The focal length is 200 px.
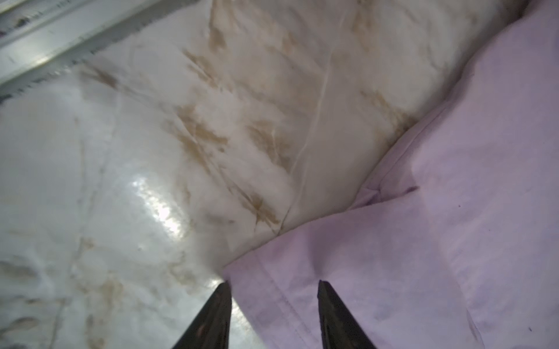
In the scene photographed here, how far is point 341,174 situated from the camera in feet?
0.341

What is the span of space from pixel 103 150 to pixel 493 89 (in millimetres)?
192

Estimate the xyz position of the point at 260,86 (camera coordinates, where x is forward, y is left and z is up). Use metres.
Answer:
(0.086, 0.007, 0.040)

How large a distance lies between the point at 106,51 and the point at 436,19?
0.476 ft

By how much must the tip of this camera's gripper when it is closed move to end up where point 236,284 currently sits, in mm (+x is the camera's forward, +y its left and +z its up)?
(10, 20, 1)

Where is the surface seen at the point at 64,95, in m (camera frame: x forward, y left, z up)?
(0.073, 0.078, 0.030)

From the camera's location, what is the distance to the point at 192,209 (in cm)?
9.2

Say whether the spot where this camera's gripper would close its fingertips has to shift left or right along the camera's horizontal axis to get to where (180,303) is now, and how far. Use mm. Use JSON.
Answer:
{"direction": "left", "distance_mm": 48}

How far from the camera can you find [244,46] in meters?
0.081

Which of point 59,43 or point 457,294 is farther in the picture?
point 457,294

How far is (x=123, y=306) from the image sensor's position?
0.095m

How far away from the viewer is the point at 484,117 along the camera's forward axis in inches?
4.26

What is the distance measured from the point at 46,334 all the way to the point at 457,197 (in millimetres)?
224

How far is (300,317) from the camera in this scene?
0.114 metres

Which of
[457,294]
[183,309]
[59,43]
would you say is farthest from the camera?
[457,294]

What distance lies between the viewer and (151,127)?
0.266ft

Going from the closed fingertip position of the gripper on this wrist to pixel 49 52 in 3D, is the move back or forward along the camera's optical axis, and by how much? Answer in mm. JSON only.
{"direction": "back", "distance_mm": 17}

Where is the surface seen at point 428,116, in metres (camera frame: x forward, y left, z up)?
(0.103, -0.081, 0.033)

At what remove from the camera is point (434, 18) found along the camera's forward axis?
0.095 meters

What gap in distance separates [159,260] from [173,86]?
74 mm

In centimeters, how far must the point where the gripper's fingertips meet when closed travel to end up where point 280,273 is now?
1.4

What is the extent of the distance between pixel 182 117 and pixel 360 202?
0.096 metres

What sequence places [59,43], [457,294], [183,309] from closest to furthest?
[59,43]
[183,309]
[457,294]

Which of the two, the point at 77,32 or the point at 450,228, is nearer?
the point at 77,32

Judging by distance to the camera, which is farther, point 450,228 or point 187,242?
point 450,228

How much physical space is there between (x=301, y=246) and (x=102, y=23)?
4.96 inches

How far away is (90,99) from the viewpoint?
75 mm
